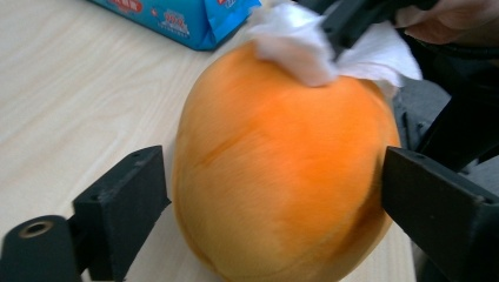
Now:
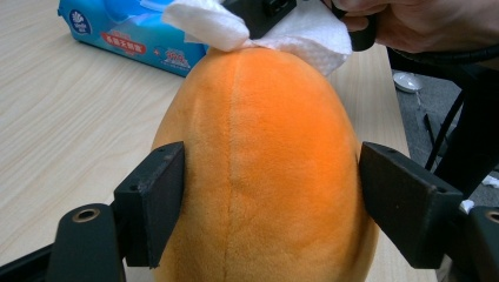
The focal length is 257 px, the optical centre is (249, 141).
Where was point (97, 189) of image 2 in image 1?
[84, 150]
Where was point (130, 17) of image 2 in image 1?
out of view
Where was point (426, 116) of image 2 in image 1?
[405, 114]
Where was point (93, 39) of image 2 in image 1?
out of view
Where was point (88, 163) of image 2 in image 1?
[75, 123]
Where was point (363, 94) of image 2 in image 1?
hidden
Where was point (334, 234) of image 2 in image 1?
[342, 211]
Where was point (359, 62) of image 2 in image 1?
hidden
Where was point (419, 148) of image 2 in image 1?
hidden
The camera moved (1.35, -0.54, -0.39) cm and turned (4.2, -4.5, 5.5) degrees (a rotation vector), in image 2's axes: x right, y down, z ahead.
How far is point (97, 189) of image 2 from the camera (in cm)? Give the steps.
Match in image 1: (84, 150)
Lens distortion: small
With the camera's turn undone = (84, 150) rotated by (-4.2, 4.5, -5.5) degrees = (113, 182)
Disparity in x = 113 - 97 = 16 px
Pixels from centre = 113 - 249 = -136 px
Depth = (focal length × move right - pixels from centre × move ahead) / disparity = (257 × 1.35 - (-136) × (-0.39)) / 16 = (346.95 - 53.04) / 16 = 293.91 / 16 = 18.4 cm
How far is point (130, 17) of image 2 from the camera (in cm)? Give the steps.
Match in image 1: out of view, so can't triangulate
Depth ≈ 25.9 cm
